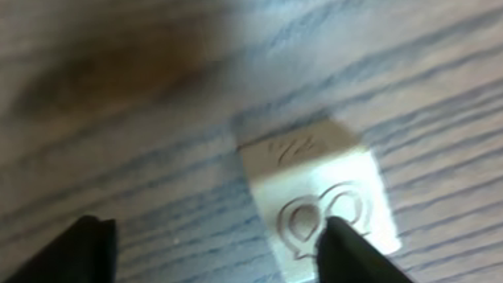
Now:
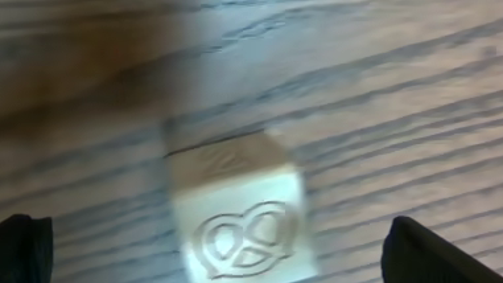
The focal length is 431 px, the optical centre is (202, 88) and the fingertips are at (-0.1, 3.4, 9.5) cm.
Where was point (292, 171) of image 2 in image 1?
[363, 152]
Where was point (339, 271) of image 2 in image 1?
[418, 249]
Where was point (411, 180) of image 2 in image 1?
[486, 152]
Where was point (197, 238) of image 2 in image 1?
[279, 222]
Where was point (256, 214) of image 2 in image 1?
[333, 196]
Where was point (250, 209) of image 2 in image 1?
[326, 191]
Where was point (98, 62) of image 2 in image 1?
[164, 68]
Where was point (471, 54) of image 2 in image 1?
out of view
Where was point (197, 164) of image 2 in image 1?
[269, 154]
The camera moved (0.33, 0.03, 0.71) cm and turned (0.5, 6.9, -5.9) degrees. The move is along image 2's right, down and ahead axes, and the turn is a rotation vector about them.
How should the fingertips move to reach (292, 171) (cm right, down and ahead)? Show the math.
Match in image 1: (363, 152)
Lens distortion: small
Without the rotation = (363, 152) rotated by (-0.5, -6.9, 5.9) degrees = (299, 167)
Disparity in x = 299 - 292 = 7 px, too small to triangulate
Estimated depth ≈ 10.1 cm
Right of the camera = (x - centre x) · depth / focal length = (292 - 202) · 10.1 / 431 = 2.1 cm
Down from the camera = (y - centre y) · depth / focal length = (171 - 88) · 10.1 / 431 = 1.9 cm
From the fingertips = (right, down, depth) - fingertips = (2.1, 1.9, 10.1) - (-0.1, 3.4, 9.5) = (2.2, -1.5, 0.6) cm
Is that point where the fingertips would close? maybe
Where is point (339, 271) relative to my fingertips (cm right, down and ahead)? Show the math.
Match in image 1: (418, 249)
Lens distortion: small
Without the rotation = (418, 249) rotated by (-0.5, -6.9, 5.9) degrees = (340, 263)
Disparity in y = 263 - 271 = -8 px, too small to triangulate
Estimated depth ≈ 13.8 cm
Right of the camera = (x - centre x) · depth / focal length = (339 - 202) · 13.8 / 431 = 4.4 cm
Down from the camera = (y - centre y) · depth / focal length = (271 - 88) · 13.8 / 431 = 5.9 cm
From the fingertips = (right, down, depth) - fingertips = (4.4, 5.9, 13.8) - (-0.1, 3.4, 9.5) = (4.5, 2.5, 4.3) cm
Is that point where the fingertips would close? no
